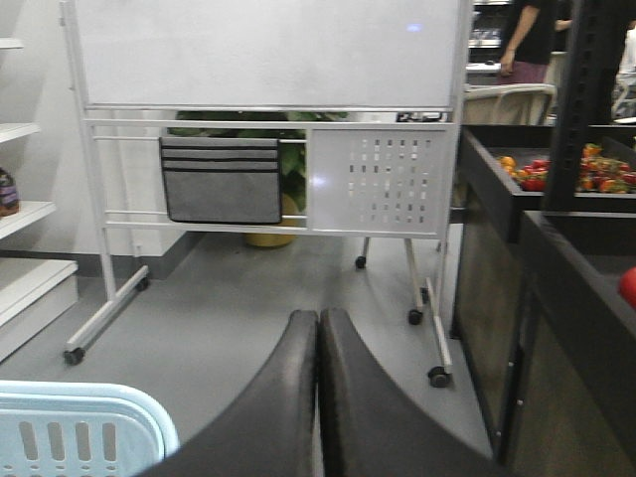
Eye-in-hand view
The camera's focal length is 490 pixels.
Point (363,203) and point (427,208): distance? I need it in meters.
0.21 meters
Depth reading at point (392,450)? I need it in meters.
0.06 meters
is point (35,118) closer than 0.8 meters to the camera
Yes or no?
no
